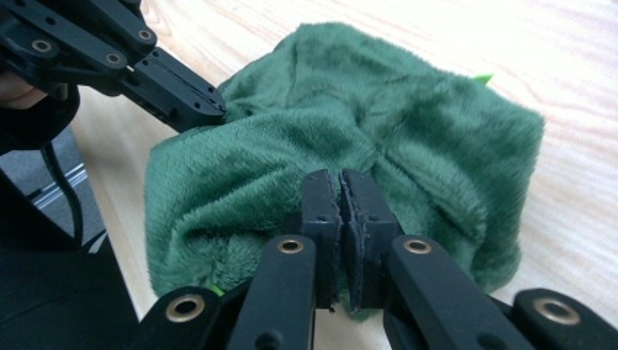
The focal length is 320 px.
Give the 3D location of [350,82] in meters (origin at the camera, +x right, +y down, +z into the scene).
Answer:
(0.020, -0.045, 0.154)

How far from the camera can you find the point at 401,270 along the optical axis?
0.063m

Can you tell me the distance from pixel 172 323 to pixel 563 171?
187 millimetres

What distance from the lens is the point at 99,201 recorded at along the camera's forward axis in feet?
0.738

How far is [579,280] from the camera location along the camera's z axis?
0.132 meters

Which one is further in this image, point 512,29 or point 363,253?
point 512,29

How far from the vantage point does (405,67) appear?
5.67 inches

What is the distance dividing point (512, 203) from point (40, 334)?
0.251 meters

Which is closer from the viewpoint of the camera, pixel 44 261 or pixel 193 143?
pixel 193 143

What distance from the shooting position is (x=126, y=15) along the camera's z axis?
0.143 meters

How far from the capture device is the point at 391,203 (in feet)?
0.325

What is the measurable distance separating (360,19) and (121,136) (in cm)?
22.4

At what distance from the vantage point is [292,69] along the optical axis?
180 mm

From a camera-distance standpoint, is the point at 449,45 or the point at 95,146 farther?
the point at 95,146

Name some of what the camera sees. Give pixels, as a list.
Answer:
- small bright-green tag (481, 79)

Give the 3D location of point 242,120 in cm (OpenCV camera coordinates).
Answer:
(-2.3, -1.9, 11.3)

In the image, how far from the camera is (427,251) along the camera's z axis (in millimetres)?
67

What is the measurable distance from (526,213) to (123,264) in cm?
22.3
